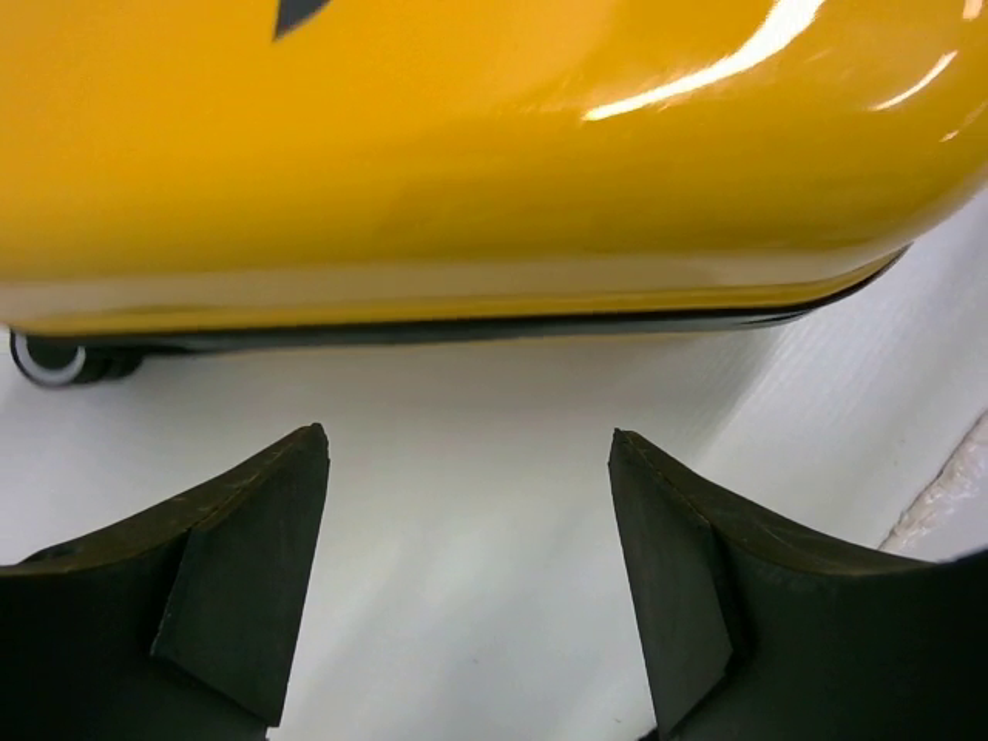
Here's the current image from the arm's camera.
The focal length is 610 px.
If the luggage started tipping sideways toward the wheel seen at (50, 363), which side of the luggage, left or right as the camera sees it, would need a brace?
Left.
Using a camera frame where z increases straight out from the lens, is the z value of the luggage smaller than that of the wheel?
Yes.
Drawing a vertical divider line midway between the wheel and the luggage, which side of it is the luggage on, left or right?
Right.
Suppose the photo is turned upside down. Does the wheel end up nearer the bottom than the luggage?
No.
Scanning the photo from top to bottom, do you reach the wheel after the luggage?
Yes.
